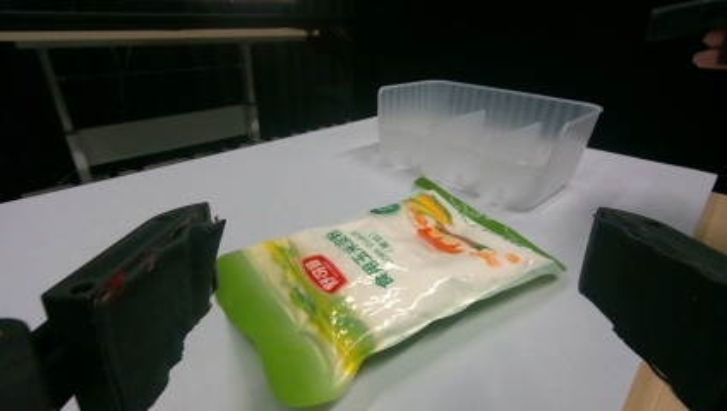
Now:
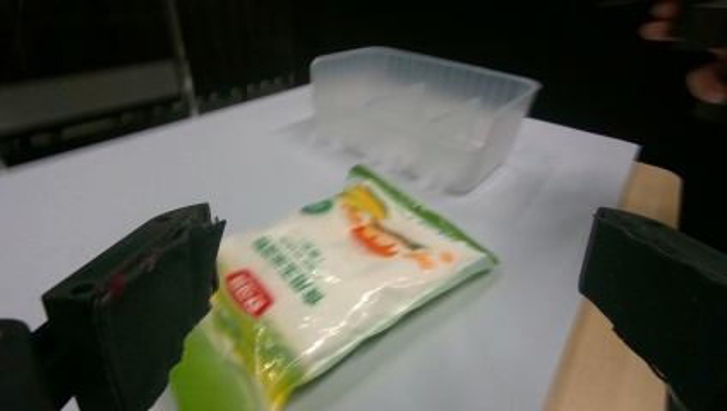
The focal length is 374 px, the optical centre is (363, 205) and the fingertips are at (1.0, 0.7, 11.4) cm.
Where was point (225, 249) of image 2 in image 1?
[301, 238]
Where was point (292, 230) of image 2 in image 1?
[363, 225]
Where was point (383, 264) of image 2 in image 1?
[450, 259]
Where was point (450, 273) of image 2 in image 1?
[517, 272]
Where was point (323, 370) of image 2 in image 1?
[393, 344]
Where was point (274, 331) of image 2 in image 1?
[347, 306]
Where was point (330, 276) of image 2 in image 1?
[399, 264]
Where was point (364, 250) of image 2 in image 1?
[431, 247]
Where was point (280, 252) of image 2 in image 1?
[352, 242]
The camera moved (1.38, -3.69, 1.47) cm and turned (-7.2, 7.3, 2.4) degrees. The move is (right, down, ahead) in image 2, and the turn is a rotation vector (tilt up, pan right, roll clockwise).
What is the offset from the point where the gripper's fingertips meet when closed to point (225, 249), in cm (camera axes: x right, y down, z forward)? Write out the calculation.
Match in image 1: (301, 238)
Lens distortion: small
With the camera's turn undone = (301, 238) rotated by (7.2, -7.3, -2.4) degrees = (251, 195)
Shift in y = 195 − 249 = -54 px
Pixels from centre = 195 − 205 = -10 px
Depth = (focal length × move down − pixels from centre × move ahead) ÷ shift = (374 × (-3.69) − (-10) × 1.47) ÷ (-54) = (-1380.06 − (-14.7)) ÷ (-54) = -1365.36 ÷ (-54) = 25.3 cm
Right of the camera = (x − centre x) × depth ÷ focal length = (225 − 363) × 25.3 ÷ 374 = -9.3 cm
Down from the camera = (y − centre y) × depth ÷ focal length = (249 − 205) × 25.3 ÷ 374 = 3.0 cm
Offset = (right, down, depth) − fingertips = (-9.3, 3.0, 25.3) − (1.0, 0.7, 11.4) = (-10.3, 2.3, 13.9) cm
Between the fingers? no
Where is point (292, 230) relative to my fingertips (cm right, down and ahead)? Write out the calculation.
Match in image 1: (363, 225)
Lens distortion: small
With the camera's turn undone = (363, 225) rotated by (7.2, -7.3, -2.4) degrees = (315, 179)
Shift in y = 179 − 230 = -51 px
Pixels from centre = 179 − 205 = -26 px
Depth = (focal length × move down − pixels from centre × move ahead) ÷ shift = (374 × (-3.69) − (-26) × 1.47) ÷ (-51) = (-1380.06 − (-38.22)) ÷ (-51) = -1341.84 ÷ (-51) = 26.3 cm
Right of the camera = (x − centre x) × depth ÷ focal length = (292 − 363) × 26.3 ÷ 374 = -5.0 cm
Down from the camera = (y − centre y) × depth ÷ focal length = (230 − 205) × 26.3 ÷ 374 = 1.8 cm
Offset = (right, down, depth) − fingertips = (-5.0, 1.8, 26.3) − (1.0, 0.7, 11.4) = (-6.0, 1.1, 14.9) cm
Between the fingers? no
